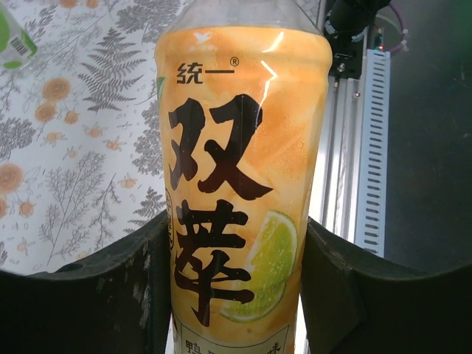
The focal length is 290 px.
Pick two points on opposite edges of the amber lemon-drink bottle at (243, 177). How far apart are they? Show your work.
Actual size ≈ 4.8 cm
Edges: (164, 177), (312, 177)
Size in the image = 312 − 164 = 148 px
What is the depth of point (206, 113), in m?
0.08
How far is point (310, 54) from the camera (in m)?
0.08
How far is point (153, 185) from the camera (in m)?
0.39
